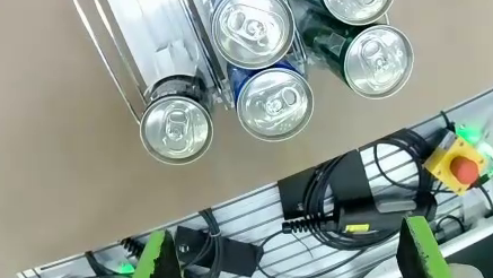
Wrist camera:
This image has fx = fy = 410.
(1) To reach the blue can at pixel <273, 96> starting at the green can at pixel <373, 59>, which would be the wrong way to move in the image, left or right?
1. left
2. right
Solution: 2. right
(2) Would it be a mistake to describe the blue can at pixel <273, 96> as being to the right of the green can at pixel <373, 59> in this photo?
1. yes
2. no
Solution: 1. yes
